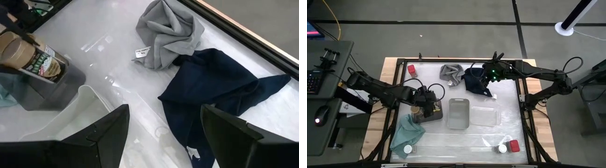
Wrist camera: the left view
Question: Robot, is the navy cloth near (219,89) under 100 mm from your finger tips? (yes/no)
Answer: No.

